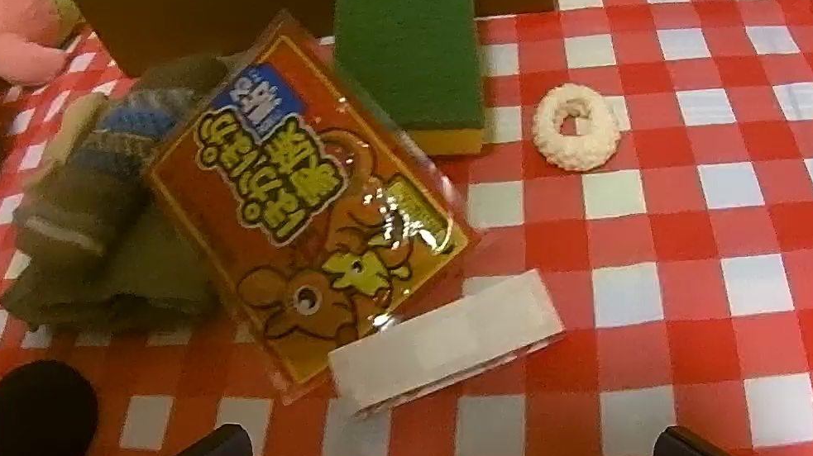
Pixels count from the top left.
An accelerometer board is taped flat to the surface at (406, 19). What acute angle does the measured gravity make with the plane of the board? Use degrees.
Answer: 69
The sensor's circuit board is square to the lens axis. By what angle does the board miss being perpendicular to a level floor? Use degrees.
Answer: 49
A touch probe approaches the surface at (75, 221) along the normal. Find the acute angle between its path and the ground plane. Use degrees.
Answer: 79
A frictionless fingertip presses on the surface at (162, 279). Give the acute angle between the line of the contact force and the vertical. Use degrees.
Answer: 16
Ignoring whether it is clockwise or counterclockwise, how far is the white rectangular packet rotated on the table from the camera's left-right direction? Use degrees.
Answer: 15
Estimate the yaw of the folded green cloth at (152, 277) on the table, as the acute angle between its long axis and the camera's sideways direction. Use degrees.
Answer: 1
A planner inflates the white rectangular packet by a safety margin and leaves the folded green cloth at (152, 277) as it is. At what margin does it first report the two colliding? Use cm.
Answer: 7.2
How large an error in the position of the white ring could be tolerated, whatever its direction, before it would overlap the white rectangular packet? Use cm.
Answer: 6.7
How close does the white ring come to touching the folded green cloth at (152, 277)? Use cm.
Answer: 16.7
